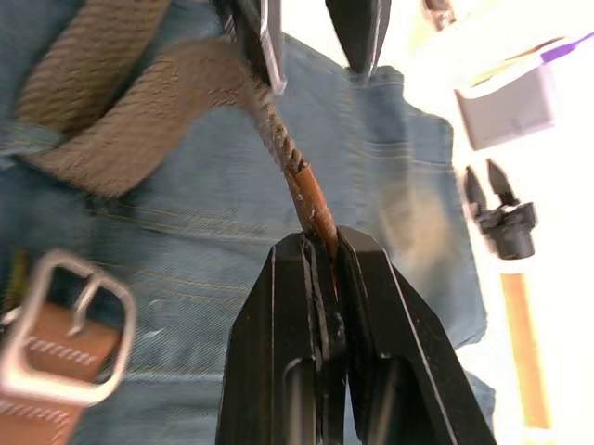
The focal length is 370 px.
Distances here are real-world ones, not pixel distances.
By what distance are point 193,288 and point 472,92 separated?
487 millimetres

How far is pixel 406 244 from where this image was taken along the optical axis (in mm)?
352

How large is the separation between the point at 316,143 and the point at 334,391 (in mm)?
248

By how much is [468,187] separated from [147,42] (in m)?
0.511

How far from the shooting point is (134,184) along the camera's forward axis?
0.533 ft

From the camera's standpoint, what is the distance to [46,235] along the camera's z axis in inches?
5.33

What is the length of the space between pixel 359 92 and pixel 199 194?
228 millimetres

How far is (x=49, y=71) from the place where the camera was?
0.144 m

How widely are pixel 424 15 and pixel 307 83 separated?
42.8 cm

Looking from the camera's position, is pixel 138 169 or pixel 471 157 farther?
pixel 471 157

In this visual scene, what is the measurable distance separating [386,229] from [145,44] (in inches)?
9.48

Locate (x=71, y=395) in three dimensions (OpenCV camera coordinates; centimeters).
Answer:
(-7.3, 5.7, 11.5)

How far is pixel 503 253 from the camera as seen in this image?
22.41 inches

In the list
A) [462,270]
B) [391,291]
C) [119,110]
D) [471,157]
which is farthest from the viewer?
[471,157]

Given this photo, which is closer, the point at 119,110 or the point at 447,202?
the point at 119,110

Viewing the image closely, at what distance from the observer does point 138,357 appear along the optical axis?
0.150m

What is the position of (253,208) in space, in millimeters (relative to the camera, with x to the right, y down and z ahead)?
(-27, -6, 228)

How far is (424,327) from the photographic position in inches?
2.44

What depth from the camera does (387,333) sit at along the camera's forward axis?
59mm

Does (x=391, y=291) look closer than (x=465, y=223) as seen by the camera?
Yes

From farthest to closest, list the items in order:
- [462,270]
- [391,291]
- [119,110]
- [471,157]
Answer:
1. [471,157]
2. [462,270]
3. [119,110]
4. [391,291]

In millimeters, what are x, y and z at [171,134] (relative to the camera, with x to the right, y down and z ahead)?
(-52, -34, 150)

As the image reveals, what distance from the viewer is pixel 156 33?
0.181m
